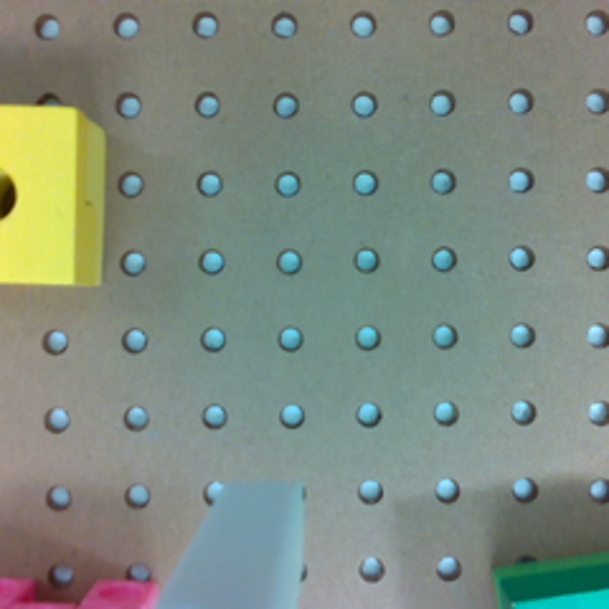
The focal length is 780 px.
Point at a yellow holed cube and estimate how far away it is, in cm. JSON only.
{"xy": [19, 194], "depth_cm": 22.4}
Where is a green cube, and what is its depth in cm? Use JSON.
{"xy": [602, 579], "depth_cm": 23.6}
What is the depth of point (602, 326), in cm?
25.6
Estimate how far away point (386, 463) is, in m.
0.256
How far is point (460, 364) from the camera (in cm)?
25.6
